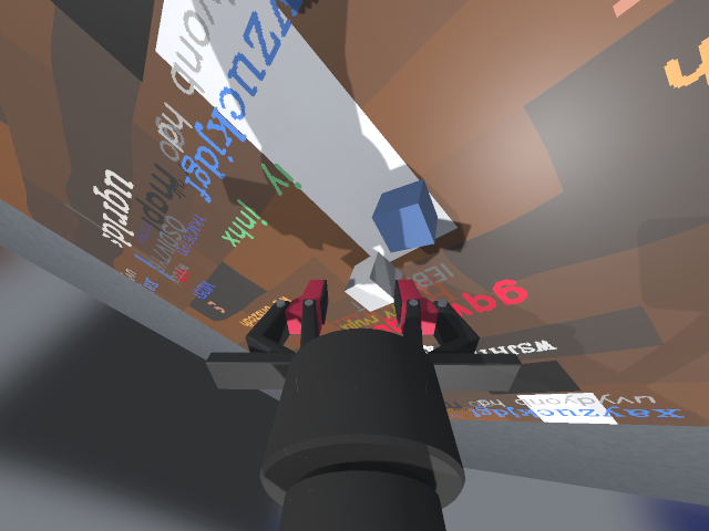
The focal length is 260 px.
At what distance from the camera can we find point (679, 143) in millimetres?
96

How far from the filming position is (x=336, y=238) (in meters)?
0.179

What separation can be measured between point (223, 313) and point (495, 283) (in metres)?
0.306

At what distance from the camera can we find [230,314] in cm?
32.1

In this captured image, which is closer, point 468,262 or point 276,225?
point 468,262

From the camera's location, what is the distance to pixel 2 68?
0.160 metres

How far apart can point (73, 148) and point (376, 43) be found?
0.237 m

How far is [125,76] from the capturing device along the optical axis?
0.462 feet

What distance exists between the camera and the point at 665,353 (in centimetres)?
16.6

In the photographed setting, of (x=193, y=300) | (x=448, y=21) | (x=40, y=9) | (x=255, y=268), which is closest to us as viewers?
(x=448, y=21)

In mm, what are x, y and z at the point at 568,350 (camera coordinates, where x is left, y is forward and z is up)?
(-158, 190, -63)

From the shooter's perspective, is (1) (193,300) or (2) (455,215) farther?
(1) (193,300)

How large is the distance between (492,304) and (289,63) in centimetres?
18.4

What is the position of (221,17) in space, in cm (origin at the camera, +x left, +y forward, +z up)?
(5.7, 10.9, 10.6)

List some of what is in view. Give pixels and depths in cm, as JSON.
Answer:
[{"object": "block", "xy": [373, 282], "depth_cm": 16.1}, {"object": "cube", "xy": [407, 217], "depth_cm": 12.3}]

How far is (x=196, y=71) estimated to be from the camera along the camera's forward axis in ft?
0.420

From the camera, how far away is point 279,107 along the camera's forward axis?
12.9 cm

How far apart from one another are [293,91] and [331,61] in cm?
2.3
